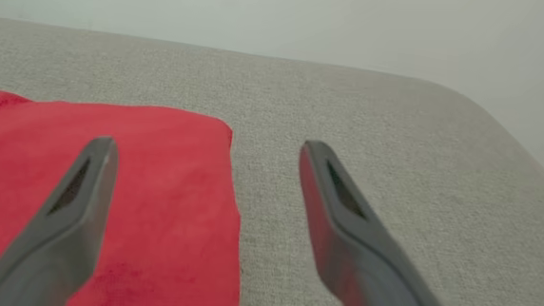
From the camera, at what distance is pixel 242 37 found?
2.252ft

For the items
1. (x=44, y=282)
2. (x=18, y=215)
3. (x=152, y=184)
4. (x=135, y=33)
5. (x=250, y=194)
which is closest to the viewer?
(x=44, y=282)

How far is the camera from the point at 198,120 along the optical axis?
27.9cm

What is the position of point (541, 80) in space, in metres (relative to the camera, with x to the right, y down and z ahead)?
(0.420, -0.116, 0.774)

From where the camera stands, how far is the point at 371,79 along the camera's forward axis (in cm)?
48.5

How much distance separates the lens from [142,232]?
0.215 metres

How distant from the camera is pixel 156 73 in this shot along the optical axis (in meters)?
0.385

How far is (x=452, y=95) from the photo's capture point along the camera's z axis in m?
0.512

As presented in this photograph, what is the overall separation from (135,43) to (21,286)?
398 mm

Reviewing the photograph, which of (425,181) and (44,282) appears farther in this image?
(425,181)

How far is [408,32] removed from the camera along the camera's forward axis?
2.313 ft

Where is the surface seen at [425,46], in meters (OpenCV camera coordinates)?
(0.229, -0.161, 0.720)

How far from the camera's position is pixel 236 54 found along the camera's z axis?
1.491ft

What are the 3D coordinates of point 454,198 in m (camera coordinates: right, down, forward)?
(0.125, 0.030, 0.350)

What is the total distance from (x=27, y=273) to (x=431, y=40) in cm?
72.4

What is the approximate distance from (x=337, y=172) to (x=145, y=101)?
0.266m

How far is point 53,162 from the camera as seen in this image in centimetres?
22.3

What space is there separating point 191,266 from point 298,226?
0.277ft

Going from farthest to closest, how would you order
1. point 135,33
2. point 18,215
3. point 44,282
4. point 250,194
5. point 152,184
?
point 135,33 > point 250,194 > point 152,184 > point 18,215 > point 44,282

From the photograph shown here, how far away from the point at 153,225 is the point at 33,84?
18.3 centimetres

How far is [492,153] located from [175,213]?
30.9 centimetres

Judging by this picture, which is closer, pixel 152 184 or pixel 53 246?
pixel 53 246

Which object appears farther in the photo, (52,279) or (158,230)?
(158,230)
